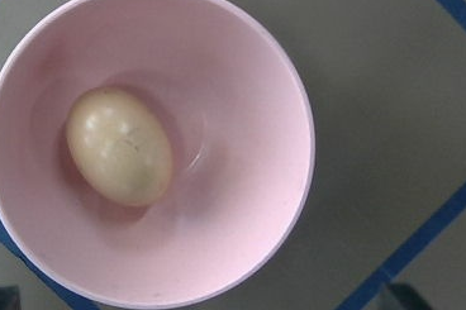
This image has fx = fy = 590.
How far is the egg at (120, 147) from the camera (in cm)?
26.9
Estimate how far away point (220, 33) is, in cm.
24.9
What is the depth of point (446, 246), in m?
0.30
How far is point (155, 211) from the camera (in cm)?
28.6
